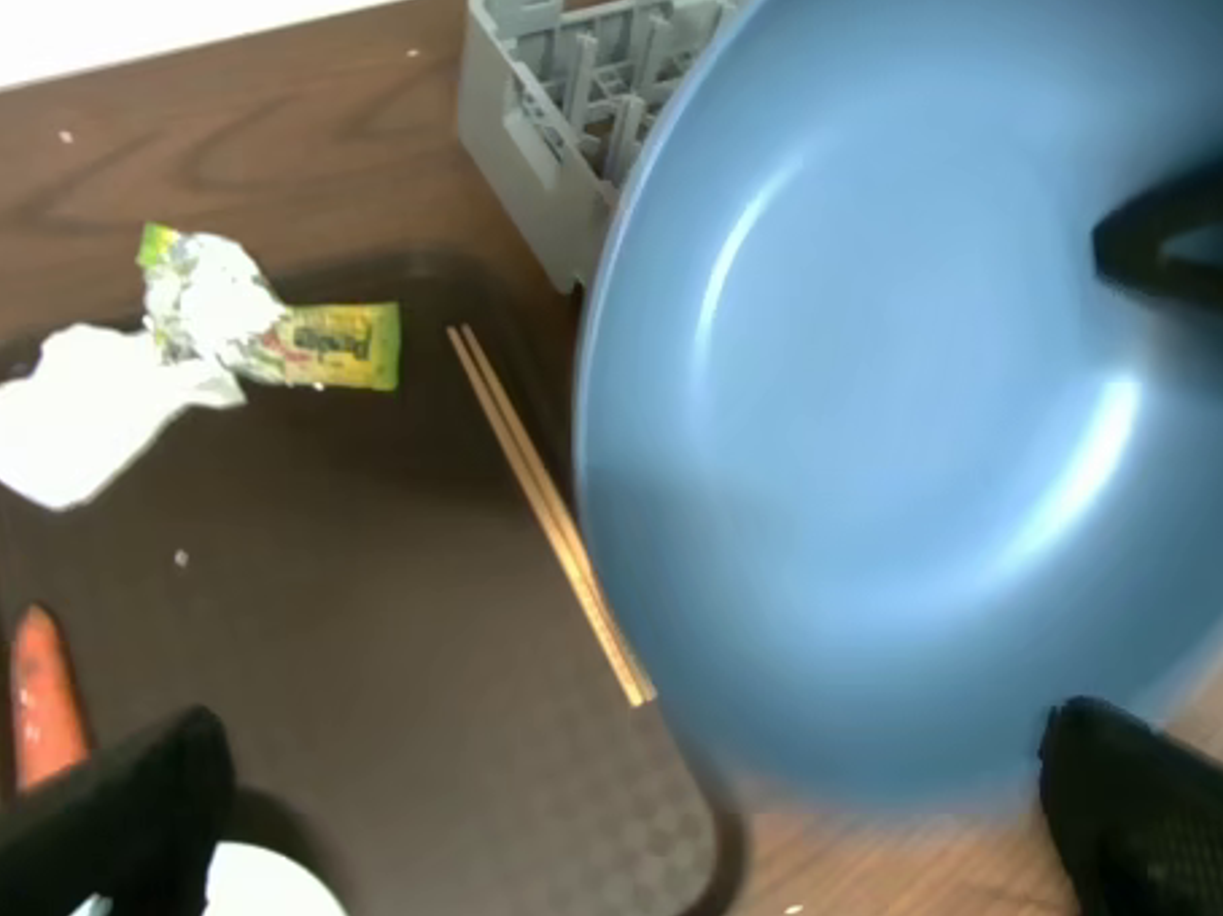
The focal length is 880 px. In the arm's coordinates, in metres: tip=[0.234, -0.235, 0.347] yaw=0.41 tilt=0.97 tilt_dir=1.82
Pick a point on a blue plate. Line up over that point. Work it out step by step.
Blue plate: pixel (957, 467)
Spot straight below the gripper: (452, 864)
Error right in the image ≈ 0.112 m
Error up in the image ≈ 0.091 m
Image right, in the arm's axes = (cos(yaw), sin(yaw)) = (cos(0.41), sin(0.41)) = (0.917, 0.399)
Image up, in the arm's axes = (-sin(yaw), cos(yaw)) = (-0.399, 0.917)
Move = error right × image right + error up × image up = 0.112 × (0.917, 0.399) + 0.091 × (-0.399, 0.917) = (0.066, 0.128) m
New position = tip + move = (0.234, -0.235) + (0.066, 0.128) = (0.300, -0.107) m
Length of the move = √(0.066² + 0.128²) = 0.144 m
Lined up before the move (within 0.02 m)? 0.144 ≥ 0.02, so no
